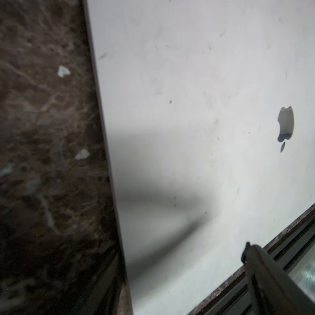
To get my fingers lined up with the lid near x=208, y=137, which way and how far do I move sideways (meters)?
That's 0.015 m right.
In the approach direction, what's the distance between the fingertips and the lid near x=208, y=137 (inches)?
Estimated 1.5 in.
